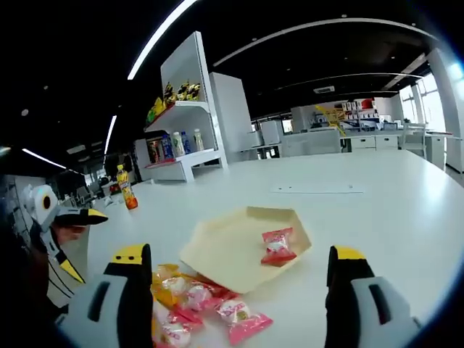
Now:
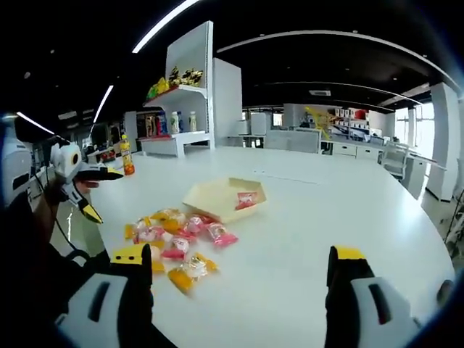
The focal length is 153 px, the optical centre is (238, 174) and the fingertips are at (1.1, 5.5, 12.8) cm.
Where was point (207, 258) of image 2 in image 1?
out of view
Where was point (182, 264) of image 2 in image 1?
out of view
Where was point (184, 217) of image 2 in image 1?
[183, 284]
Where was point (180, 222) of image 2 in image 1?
[176, 295]
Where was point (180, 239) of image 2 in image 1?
[175, 328]
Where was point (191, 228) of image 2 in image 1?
[192, 304]
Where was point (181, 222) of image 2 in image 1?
[178, 293]
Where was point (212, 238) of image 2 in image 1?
[226, 324]
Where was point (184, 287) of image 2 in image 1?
out of view
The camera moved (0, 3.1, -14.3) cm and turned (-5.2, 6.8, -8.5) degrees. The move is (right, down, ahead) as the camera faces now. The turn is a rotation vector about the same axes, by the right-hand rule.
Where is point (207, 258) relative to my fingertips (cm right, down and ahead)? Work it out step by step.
In image 1: out of view, so can't triangulate
Depth by eye ≈ 21.8 cm
Right of the camera ≈ -5.1 cm
Down from the camera ≈ 13.7 cm
From the fingertips = (right, down, depth) - fingertips = (-5.1, 13.7, 21.8) - (1.1, 5.5, 12.8) = (-6.2, 8.2, 9.0) cm
Would closing now pinch that exact spot? no
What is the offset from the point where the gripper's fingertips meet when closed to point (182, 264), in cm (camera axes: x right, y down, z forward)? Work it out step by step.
In image 1: out of view, so can't triangulate
Depth by eye ≈ 18.6 cm
Right of the camera ≈ -8.3 cm
Down from the camera ≈ 13.4 cm
From the fingertips = (right, down, depth) - fingertips = (-8.3, 13.4, 18.6) - (1.1, 5.5, 12.8) = (-9.4, 7.9, 5.8) cm
Would closing now pinch that exact spot? no
